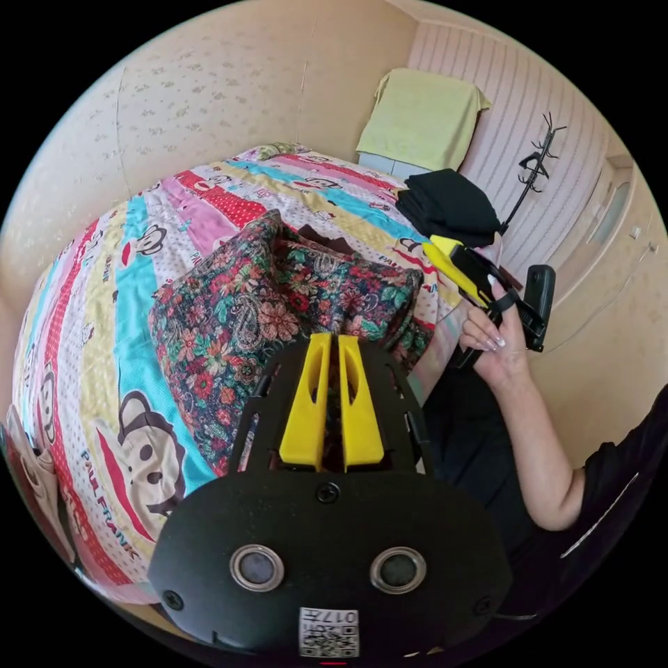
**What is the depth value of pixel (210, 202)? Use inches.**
Close to 19.8 inches.

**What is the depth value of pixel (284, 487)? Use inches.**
Close to 1.8 inches.

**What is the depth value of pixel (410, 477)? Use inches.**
Close to 1.9 inches.

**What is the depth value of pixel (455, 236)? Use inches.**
Close to 19.8 inches.

